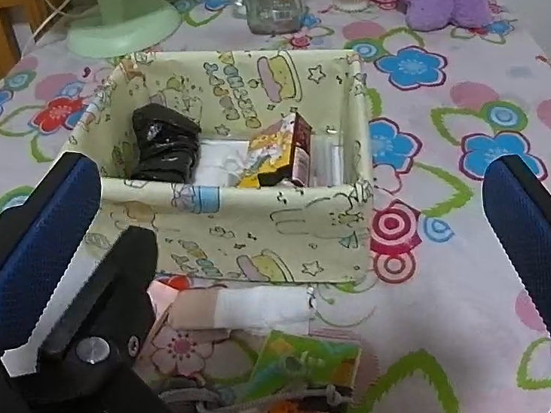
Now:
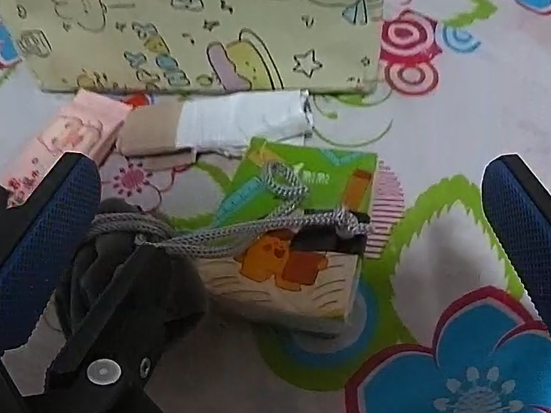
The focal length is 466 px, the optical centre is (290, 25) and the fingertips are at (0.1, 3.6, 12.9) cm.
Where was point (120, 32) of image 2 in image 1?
[168, 243]
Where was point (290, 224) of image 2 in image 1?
[297, 395]
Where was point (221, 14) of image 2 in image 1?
[248, 241]
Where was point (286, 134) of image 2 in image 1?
[296, 320]
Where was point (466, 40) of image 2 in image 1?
[442, 230]
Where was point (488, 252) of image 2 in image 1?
[436, 403]
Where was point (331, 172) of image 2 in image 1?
[327, 359]
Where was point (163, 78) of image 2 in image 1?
[202, 271]
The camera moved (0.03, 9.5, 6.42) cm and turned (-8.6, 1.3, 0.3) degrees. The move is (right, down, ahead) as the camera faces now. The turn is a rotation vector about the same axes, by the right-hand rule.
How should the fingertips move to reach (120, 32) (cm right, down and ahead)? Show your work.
Same point in image 1: (168, 243)
Lens distortion: too large to triangulate
Estimated depth ≈ 21.9 cm
Right of the camera ≈ -8.4 cm
Down from the camera ≈ 0.3 cm
From the fingertips = (right, down, depth) − fingertips = (-8.4, 0.3, 21.9) − (0.1, 3.6, 12.9) = (-8.5, -3.3, 9.0) cm
Would closing now pinch that exact spot? no
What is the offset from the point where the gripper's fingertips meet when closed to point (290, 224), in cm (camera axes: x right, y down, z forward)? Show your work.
Same point in image 1: (297, 395)
Lens distortion: too large to triangulate
Estimated depth ≈ 14.7 cm
Right of the camera ≈ 0.0 cm
Down from the camera ≈ 6.7 cm
From the fingertips = (right, down, depth) − fingertips = (0.0, 6.7, 14.7) − (0.1, 3.6, 12.9) = (-0.1, 3.1, 1.8) cm
Would closing now pinch that exact spot? no
